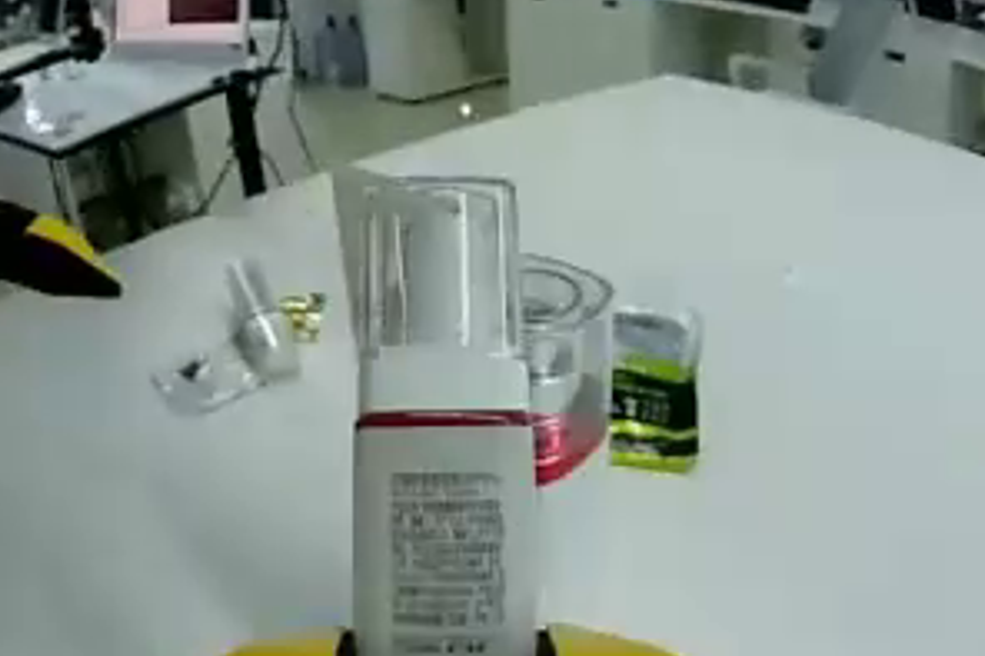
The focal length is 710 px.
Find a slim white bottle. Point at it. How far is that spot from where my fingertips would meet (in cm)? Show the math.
Where the fingertips would meet: pixel (513, 609), depth ≈ 12.8 cm
Slim white bottle: pixel (447, 594), depth ≈ 9.9 cm
Forward = object depth − fingertip depth = 9.9 − 12.8 = -2.9 cm
Right of the fingertips ≈ -1.2 cm
Down from the fingertips ≈ -1.5 cm
Distance = √(forward² + right² + down²) = √((-2.9)² + (-1.2)² + (-1.5)²) = 3.5 cm
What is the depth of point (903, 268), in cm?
52.2
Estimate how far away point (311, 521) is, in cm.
33.7
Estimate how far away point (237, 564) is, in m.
0.31
